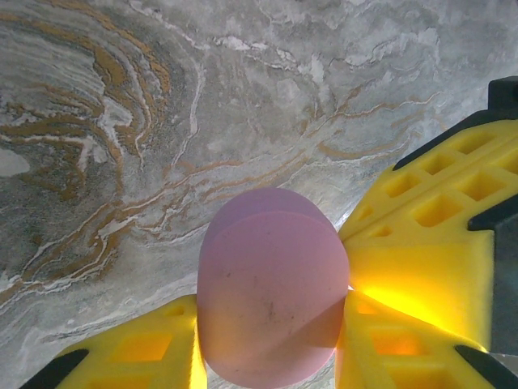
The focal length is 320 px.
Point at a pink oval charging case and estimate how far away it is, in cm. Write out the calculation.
Location: (273, 284)
Opposite edges: (198, 284), (346, 293)
Span in pixels = sqrt((346 - 198)^2 + (293 - 284)^2) = 148 px
Real span ≈ 3.8 cm
Depth = focal length * real span / span in pixels = 320 * 3.8 / 148 = 8.2 cm
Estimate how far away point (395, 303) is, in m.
0.086
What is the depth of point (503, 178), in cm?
7.5
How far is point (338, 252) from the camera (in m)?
0.080
